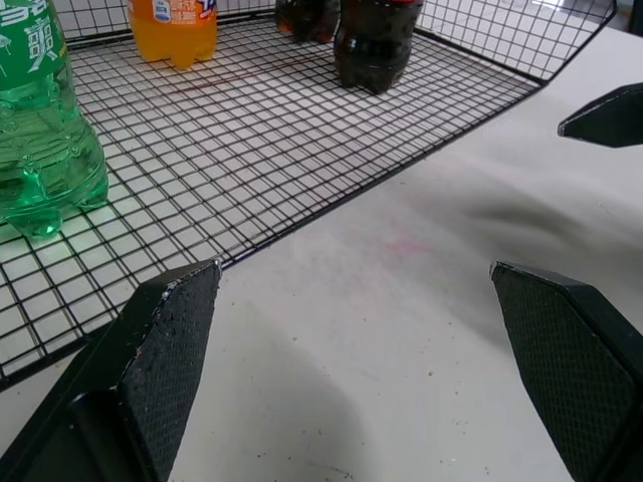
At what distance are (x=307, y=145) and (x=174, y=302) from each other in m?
0.193

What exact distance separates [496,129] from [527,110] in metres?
0.054

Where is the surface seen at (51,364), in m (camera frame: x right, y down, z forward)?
(-0.095, 0.043, 0.137)

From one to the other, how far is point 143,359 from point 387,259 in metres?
0.141

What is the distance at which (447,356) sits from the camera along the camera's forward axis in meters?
0.155

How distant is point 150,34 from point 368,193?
0.197m

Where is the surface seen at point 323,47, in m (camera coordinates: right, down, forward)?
(0.002, -0.183, 0.369)

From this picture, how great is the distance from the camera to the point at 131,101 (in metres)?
0.270

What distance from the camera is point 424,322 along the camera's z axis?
0.543 feet

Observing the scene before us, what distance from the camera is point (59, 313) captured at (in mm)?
153

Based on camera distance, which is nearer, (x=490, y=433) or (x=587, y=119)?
(x=490, y=433)

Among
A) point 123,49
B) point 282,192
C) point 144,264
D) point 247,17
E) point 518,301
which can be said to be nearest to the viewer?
point 518,301

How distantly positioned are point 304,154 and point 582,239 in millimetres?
165

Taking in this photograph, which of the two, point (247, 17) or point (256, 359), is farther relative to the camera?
point (247, 17)

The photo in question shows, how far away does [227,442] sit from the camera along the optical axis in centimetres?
12.5

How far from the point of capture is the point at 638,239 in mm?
221

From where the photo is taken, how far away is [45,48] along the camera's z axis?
141 millimetres

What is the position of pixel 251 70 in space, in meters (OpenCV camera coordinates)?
(-0.056, -0.140, 0.319)

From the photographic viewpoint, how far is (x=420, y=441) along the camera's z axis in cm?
13.2

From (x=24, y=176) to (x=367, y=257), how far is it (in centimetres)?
14.8

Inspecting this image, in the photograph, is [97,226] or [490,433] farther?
[97,226]

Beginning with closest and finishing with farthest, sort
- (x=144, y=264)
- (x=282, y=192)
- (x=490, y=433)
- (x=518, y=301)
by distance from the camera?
(x=518, y=301) → (x=490, y=433) → (x=144, y=264) → (x=282, y=192)

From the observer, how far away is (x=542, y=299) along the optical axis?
79mm
